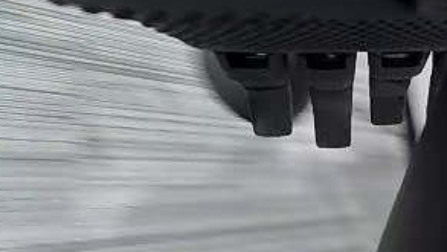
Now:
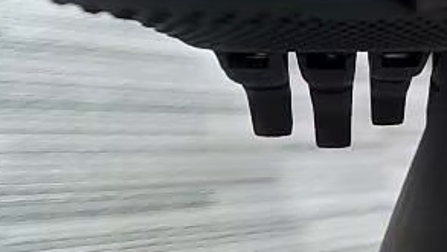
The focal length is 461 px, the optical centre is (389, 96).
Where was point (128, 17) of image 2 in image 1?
on the gripper
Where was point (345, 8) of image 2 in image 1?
on the gripper
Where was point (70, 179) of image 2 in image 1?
out of view
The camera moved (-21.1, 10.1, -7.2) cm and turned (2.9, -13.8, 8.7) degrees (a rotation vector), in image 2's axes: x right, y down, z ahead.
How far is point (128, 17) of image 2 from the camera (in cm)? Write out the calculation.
In image 1: it moves with the camera, so can't triangulate
Estimated depth ~ 7.2 cm
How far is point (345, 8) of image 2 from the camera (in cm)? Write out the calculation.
In image 1: it moves with the camera, so can't triangulate
Estimated depth ~ 6.9 cm
